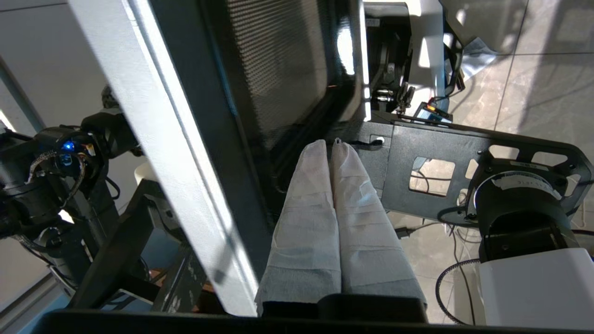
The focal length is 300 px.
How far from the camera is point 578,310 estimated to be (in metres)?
0.233

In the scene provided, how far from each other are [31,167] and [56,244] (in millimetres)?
140

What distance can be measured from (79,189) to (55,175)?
1.72 inches

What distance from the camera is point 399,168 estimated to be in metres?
0.423

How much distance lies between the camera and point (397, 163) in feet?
1.380

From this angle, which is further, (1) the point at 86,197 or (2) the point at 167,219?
(1) the point at 86,197

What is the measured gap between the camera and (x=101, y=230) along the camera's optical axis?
542mm

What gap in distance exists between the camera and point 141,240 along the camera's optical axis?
0.289 metres

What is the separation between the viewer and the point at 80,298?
0.830ft

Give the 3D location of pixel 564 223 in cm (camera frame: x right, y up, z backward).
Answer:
(26.8, -5.5, -29.5)

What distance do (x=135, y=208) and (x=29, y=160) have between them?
0.256 metres

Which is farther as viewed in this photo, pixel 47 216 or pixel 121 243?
pixel 47 216

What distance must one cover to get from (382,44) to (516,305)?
0.747 metres

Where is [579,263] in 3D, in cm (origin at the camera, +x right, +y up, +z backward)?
(24.0, -8.0, -25.2)

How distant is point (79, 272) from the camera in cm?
52.0

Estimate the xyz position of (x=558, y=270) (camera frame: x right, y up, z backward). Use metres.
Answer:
(0.226, -0.088, -0.256)

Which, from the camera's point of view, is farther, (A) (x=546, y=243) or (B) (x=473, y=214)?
(B) (x=473, y=214)

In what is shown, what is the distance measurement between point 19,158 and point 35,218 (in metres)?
0.100

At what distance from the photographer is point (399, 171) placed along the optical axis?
42.6cm

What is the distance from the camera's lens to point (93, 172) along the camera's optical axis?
493 millimetres

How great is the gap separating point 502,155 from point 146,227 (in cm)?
42.3
